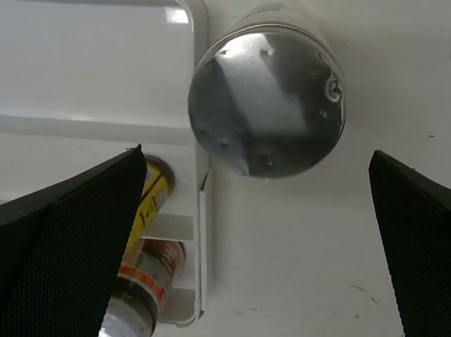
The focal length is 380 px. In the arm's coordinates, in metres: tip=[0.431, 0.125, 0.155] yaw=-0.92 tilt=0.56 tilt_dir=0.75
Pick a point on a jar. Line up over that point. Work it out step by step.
Jar: pixel (142, 282)
Where the gripper would land: (256, 156)
Error right in the picture: about -0.089 m
Error up in the picture: about -0.136 m
Picture right, in the arm's axes = (cos(yaw), sin(yaw)) = (cos(-0.92), sin(-0.92)) = (0.606, -0.796)
Picture up, in the arm's axes = (-sin(yaw), cos(yaw)) = (0.796, 0.606)
Move = error right * picture right + error up * picture up = -0.089 * (0.606, -0.796) + (-0.136) * (0.796, 0.606) = (-0.162, -0.012) m
Target = tip + move = (0.431, 0.125) + (-0.162, -0.012) = (0.269, 0.113) m
Length of the move = sqrt((-0.162)^2 + (-0.012)^2) = 0.162 m
Already lined up (within 0.02 m)? 0.162 >= 0.02, so no
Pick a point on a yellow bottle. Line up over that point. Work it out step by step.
Yellow bottle: pixel (152, 196)
Where the gripper would land: (256, 156)
Error right in the picture: about -0.085 m
Error up in the picture: about -0.079 m
Picture right, in the arm's axes = (cos(yaw), sin(yaw)) = (cos(-0.92), sin(-0.92)) = (0.606, -0.796)
Picture up, in the arm's axes = (-sin(yaw), cos(yaw)) = (0.796, 0.606)
Move = error right * picture right + error up * picture up = -0.085 * (0.606, -0.796) + (-0.079) * (0.796, 0.606) = (-0.114, 0.020) m
Target = tip + move = (0.431, 0.125) + (-0.114, 0.020) = (0.317, 0.145) m
Length of the move = sqrt((-0.114)^2 + 0.020^2) = 0.116 m
Already lined up (within 0.02 m)? 0.116 >= 0.02, so no
